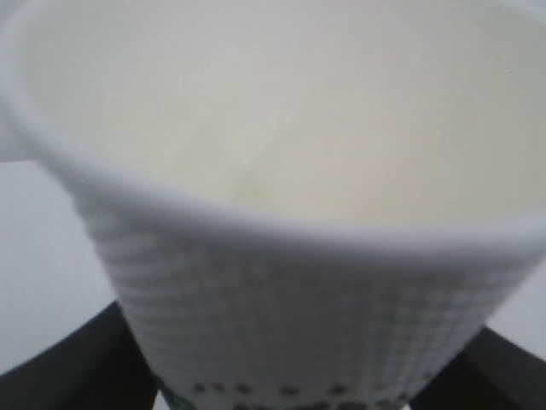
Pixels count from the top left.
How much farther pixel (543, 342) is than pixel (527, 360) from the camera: 11.1 cm.
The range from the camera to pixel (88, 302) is 19.5 cm.
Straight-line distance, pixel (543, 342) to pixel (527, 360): 13.8 cm.
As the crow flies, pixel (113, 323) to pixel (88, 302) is 12.9 cm.
